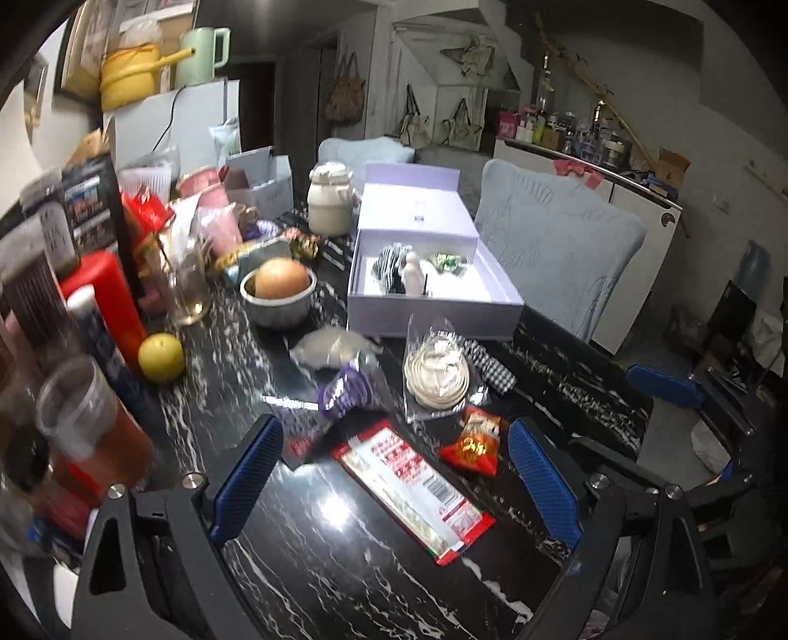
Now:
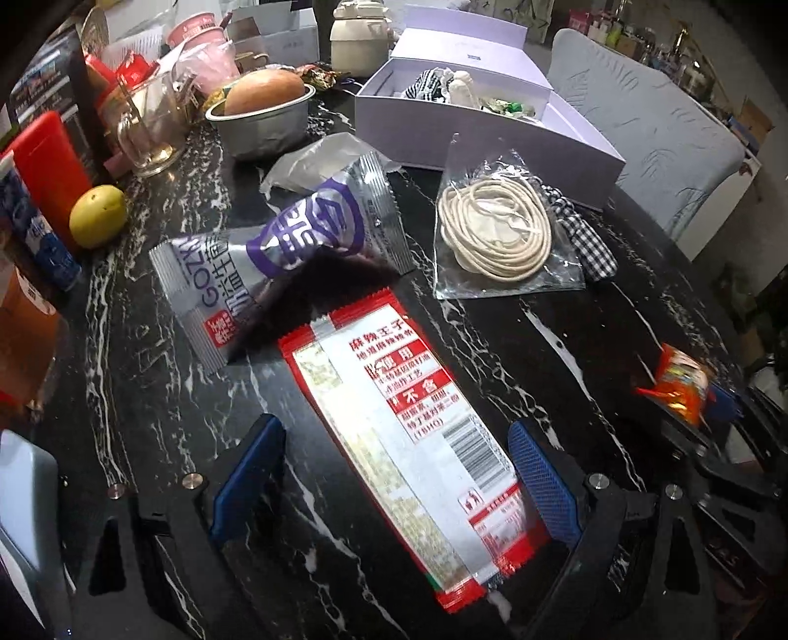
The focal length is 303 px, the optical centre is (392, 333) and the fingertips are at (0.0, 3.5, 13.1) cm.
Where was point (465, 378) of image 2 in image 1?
[429, 458]
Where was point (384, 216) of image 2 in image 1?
[377, 380]
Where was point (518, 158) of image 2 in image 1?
[449, 325]
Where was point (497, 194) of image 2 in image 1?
[437, 355]
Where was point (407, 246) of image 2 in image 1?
[390, 395]
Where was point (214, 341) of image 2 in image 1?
[295, 454]
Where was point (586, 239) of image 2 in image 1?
[493, 370]
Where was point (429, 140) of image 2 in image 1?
[394, 320]
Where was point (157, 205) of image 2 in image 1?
[206, 355]
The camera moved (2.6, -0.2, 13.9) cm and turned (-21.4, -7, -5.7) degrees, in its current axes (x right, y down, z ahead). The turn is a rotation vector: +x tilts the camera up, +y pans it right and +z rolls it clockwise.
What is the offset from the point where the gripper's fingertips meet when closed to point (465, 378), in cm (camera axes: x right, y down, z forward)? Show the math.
In image 1: (429, 458)
Lens distortion: too large to triangulate
Depth ≈ 13.1 cm
Right of the camera = (x - centre x) × depth / focal length = (465 - 392) × 13.1 / 303 = 3.2 cm
Down from the camera = (y - centre y) × depth / focal length = (378 - 333) × 13.1 / 303 = 1.9 cm
From the fingertips = (right, down, depth) - fingertips = (3.2, 1.9, 13.1) - (0.0, 3.5, 13.1) = (3.2, -1.6, 0.0) cm
Between the fingers? maybe
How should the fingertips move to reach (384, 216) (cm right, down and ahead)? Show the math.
In image 1: (377, 380)
Lens distortion: too large to triangulate
Depth ≈ 14.3 cm
Right of the camera ≈ -0.4 cm
Down from the camera ≈ -5.8 cm
From the fingertips = (right, down, depth) - fingertips = (-0.4, -5.8, 14.3) - (0.0, 3.5, 13.1) = (-0.4, -9.3, 1.2) cm
Between the fingers? no
